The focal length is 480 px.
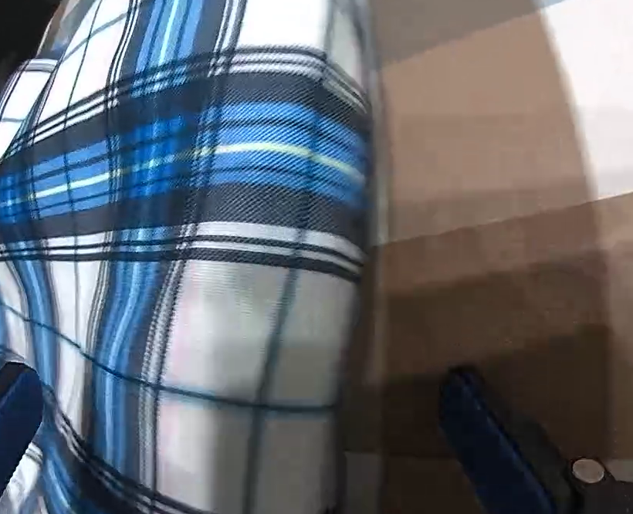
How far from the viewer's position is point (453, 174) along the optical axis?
5.07 inches

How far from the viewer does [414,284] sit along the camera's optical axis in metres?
0.134

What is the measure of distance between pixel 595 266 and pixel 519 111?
0.046m

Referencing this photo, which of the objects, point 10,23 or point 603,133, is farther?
point 10,23

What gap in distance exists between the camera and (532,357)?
10.8 cm

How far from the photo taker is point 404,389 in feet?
0.420

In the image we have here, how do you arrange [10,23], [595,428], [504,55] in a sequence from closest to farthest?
1. [595,428]
2. [504,55]
3. [10,23]

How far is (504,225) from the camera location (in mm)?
118

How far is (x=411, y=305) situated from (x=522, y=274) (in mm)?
33

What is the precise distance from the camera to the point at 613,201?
0.321 ft

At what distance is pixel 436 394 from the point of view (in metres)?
0.123

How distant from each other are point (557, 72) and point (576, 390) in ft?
0.262

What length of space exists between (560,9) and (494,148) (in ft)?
0.153

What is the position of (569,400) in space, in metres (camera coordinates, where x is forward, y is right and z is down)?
(0.100, 0.062, 0.035)

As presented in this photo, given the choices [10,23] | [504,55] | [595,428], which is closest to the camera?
[595,428]

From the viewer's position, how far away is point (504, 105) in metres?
0.121

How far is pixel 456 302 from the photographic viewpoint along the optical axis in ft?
0.408

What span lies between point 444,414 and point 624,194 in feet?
0.225

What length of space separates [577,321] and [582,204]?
0.028 m

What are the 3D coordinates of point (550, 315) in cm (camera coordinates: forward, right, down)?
(10.7, 5.8, 1.5)

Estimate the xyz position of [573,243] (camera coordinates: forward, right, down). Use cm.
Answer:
(10.5, 6.4, -0.2)

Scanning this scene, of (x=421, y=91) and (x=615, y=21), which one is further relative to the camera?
(x=421, y=91)
